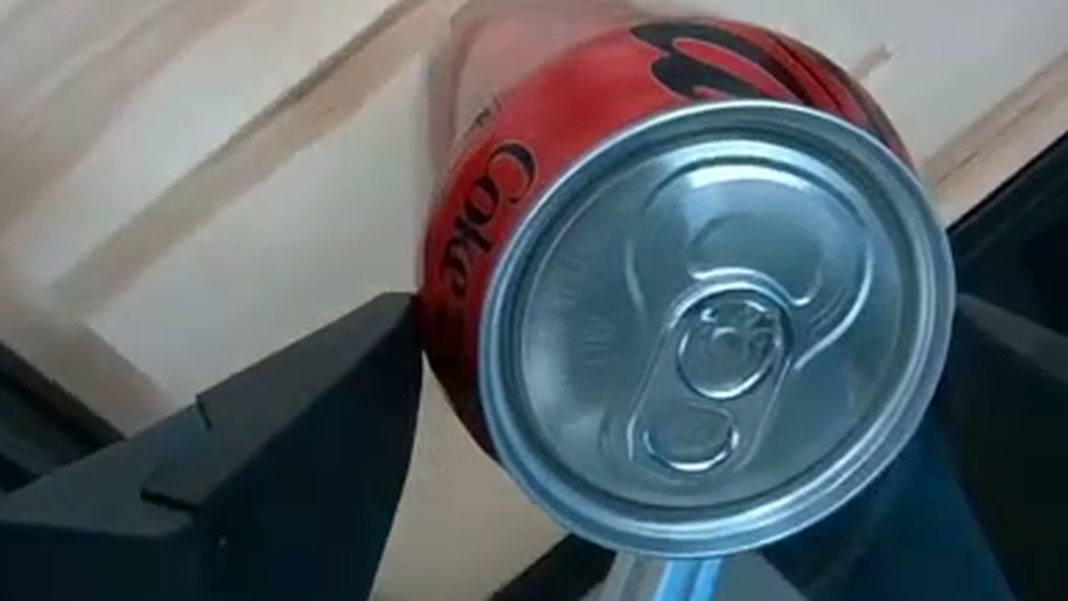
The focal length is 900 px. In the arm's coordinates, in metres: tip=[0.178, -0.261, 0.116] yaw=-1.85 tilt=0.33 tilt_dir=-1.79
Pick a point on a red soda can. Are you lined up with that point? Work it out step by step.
Red soda can: at (718, 343)
Spot straight below the gripper: (674, 327)
Offset right in the image ≈ -0.002 m
Offset up in the image ≈ 0.008 m
Image right, in the arm's axes = (cos(yaw), sin(yaw)) = (cos(-1.85), sin(-1.85)) = (-0.276, -0.961)
Image up, in the arm's axes = (-sin(yaw), cos(yaw)) = (0.961, -0.276)
Move = offset right × image right + offset up × image up = -0.002 × (-0.276, -0.961) + 0.008 × (0.961, -0.276) = (0.008, 0.000) m
Target = tip + move = (0.178, -0.261) + (0.008, 0.000) = (0.186, -0.261) m
Distance to move = √(0.008² + 0.000²) = 0.008 m
Lined up (within 0.02 m)? 0.008 < 0.02, so yes
